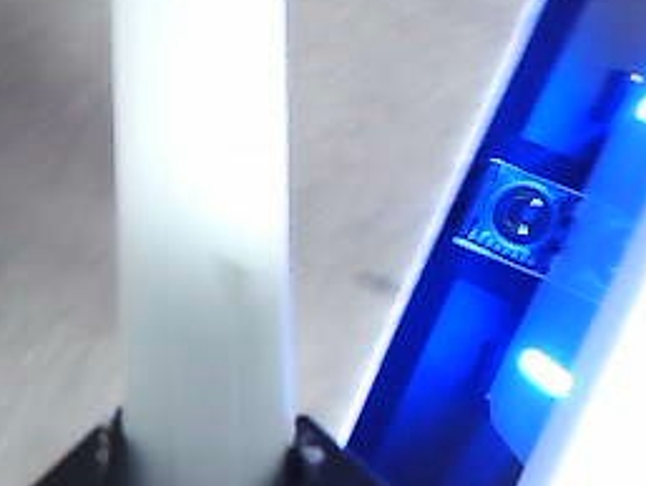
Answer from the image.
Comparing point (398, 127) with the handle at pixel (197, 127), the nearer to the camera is the handle at pixel (197, 127).
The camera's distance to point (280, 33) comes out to 4.6 inches.
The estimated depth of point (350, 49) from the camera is 10.8 inches.
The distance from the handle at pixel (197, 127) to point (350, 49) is 6.5 inches.
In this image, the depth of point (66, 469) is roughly 4.5 inches.
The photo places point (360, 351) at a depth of 10.8 inches.
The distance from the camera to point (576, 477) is 10.9 inches.
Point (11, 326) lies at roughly 10.5 inches from the camera.
